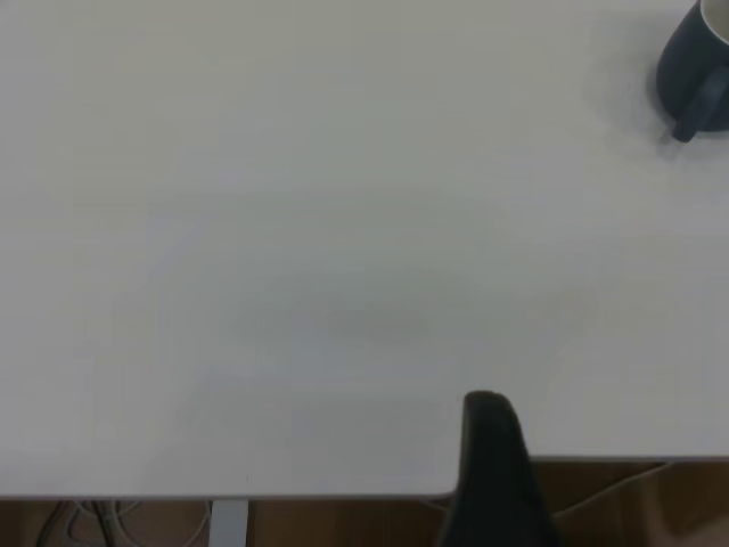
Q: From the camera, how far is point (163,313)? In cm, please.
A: 50.4 cm
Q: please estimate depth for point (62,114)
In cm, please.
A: 57.3 cm
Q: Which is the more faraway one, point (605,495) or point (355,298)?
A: point (605,495)
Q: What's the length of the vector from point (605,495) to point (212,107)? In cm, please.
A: 105.0 cm
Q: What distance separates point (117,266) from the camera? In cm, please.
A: 51.9 cm
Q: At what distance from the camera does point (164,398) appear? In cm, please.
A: 48.0 cm
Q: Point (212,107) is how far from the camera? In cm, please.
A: 57.8 cm
